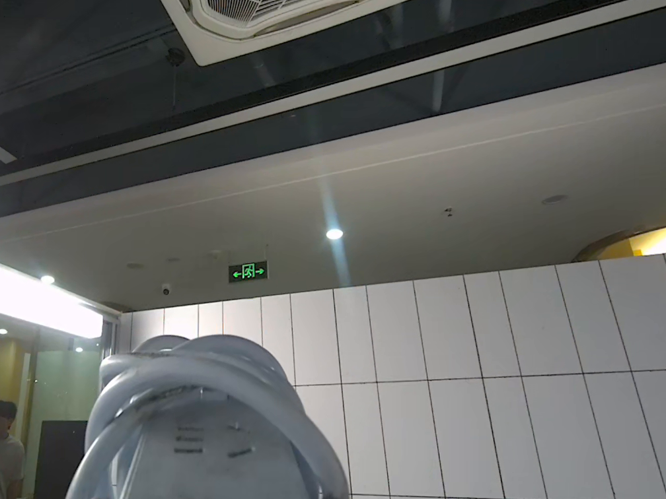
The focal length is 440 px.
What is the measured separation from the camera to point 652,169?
285.8 centimetres

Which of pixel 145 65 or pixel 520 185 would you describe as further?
pixel 520 185

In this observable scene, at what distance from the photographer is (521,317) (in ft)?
2.682

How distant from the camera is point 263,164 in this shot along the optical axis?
242.5 cm

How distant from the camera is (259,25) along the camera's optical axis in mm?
1643

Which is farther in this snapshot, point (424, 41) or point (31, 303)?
point (424, 41)

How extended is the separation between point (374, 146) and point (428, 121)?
0.264 meters

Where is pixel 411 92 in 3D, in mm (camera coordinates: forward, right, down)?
(2337, 342, -706)

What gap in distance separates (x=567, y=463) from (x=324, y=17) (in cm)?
146.5

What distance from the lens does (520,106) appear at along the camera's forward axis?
230.6 cm

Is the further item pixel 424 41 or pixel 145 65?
pixel 145 65

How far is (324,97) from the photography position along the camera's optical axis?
1.914 m

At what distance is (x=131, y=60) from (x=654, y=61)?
232.1 centimetres

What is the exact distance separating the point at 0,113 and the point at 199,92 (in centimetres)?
124.1

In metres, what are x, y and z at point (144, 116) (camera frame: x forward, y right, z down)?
(2.434, -1.105, -0.734)

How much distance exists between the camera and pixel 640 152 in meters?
2.697

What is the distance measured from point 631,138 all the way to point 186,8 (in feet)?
7.145

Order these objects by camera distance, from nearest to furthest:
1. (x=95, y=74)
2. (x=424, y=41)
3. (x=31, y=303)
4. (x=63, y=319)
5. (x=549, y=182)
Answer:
(x=31, y=303) < (x=63, y=319) < (x=424, y=41) < (x=95, y=74) < (x=549, y=182)

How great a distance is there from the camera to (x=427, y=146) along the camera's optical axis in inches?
93.83

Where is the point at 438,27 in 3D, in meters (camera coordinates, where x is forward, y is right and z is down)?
(1.951, 0.384, -0.821)

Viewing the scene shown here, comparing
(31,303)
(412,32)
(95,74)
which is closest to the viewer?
(31,303)

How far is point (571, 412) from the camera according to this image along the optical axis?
771 mm

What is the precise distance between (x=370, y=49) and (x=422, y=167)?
25.48 inches
